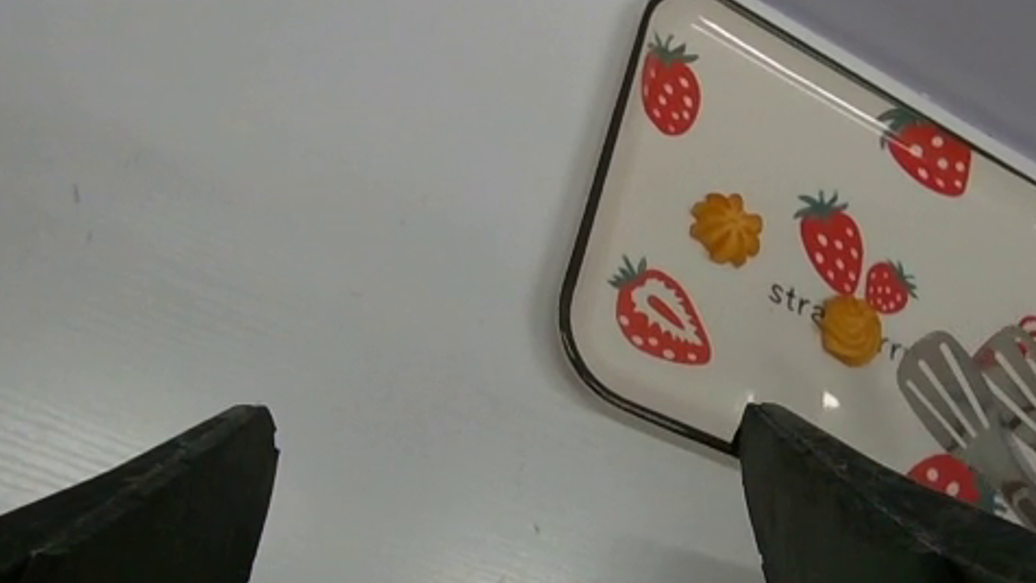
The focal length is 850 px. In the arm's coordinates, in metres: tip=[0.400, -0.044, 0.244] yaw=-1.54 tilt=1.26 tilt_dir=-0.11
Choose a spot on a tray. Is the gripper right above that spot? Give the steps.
Tray: at (767, 185)
Where the gripper would land: (310, 541)
Gap right in the image ~ 0.239 m
Gap up in the image ~ 0.207 m
Image right, in the arm's axes = (cos(yaw), sin(yaw)) = (cos(-1.54), sin(-1.54)) = (0.031, -1.000)
Image up, in the arm's axes = (-sin(yaw), cos(yaw)) = (1.000, 0.031)
Move = gap right * image right + gap up * image up = 0.239 * (0.031, -1.000) + 0.207 * (1.000, 0.031) = (0.214, -0.233) m
New position = tip + move = (0.400, -0.044) + (0.214, -0.233) = (0.614, -0.277) m
Length of the move = sqrt(0.214**2 + (-0.233)**2) = 0.316 m
Lined up (within 0.02 m)? 0.316 >= 0.02, so no
